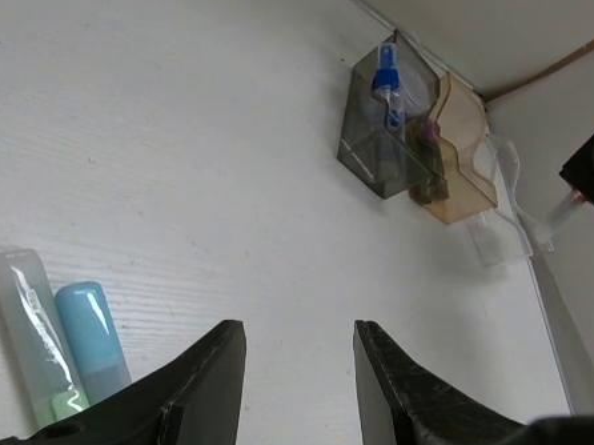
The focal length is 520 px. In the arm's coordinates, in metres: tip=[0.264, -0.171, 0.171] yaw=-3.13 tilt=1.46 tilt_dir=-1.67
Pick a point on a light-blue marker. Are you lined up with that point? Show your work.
Light-blue marker: at (91, 331)
Going straight down, the gripper lands at: (73, 428)
Error right in the picture ≈ -0.006 m, after correcting for the viewing angle (in raw pixels, the point is right of the landing spot)
Error up in the picture ≈ 0.044 m
Picture right, in the arm's axes = (cos(yaw), sin(yaw)) = (cos(-3.13), sin(-3.13)) = (-1.000, -0.012)
Picture up, in the arm's axes = (-sin(yaw), cos(yaw)) = (0.012, -1.000)
Move = error right * picture right + error up * picture up = -0.006 * (-1.000, -0.012) + 0.044 * (0.012, -1.000) = (0.007, -0.044) m
Target = tip + move = (0.264, -0.171) + (0.007, -0.044) = (0.271, -0.215) m
Length of the move = sqrt(0.007^2 + (-0.044)^2) = 0.045 m
Lined up (within 0.02 m)? 0.045 >= 0.02, so no
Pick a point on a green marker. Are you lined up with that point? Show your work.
Green marker: at (29, 331)
Going straight down, the gripper lands at: (73, 428)
Error right in the picture ≈ -0.033 m
Error up in the picture ≈ 0.038 m
Picture right, in the arm's axes = (cos(yaw), sin(yaw)) = (cos(-3.13), sin(-3.13)) = (-1.000, -0.012)
Picture up, in the arm's axes = (-sin(yaw), cos(yaw)) = (0.012, -1.000)
Move = error right * picture right + error up * picture up = -0.033 * (-1.000, -0.012) + 0.038 * (0.012, -1.000) = (0.033, -0.038) m
Target = tip + move = (0.264, -0.171) + (0.033, -0.038) = (0.297, -0.209) m
Length of the move = sqrt(0.033^2 + (-0.038)^2) = 0.050 m
Lined up (within 0.02 m)? 0.050 >= 0.02, so no
